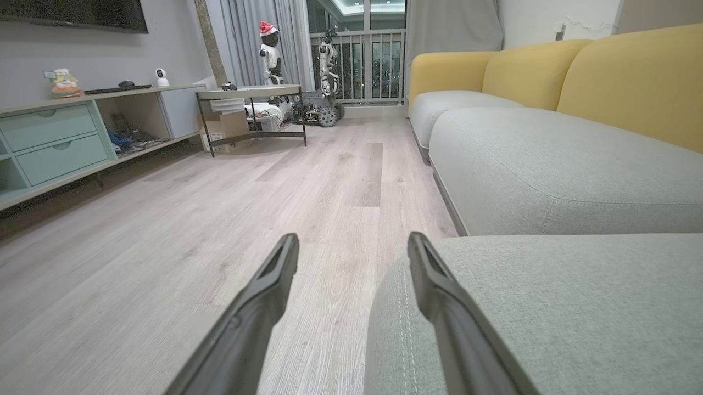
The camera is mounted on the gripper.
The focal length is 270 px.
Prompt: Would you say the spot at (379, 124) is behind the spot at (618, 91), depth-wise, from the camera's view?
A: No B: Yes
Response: B

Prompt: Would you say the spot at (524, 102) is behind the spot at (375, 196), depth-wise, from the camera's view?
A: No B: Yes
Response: B

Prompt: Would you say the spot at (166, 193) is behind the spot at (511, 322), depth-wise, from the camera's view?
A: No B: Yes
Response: B

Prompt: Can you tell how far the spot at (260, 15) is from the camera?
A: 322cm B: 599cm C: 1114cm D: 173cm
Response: A

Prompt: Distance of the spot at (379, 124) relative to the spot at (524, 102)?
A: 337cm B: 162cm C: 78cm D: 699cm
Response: B

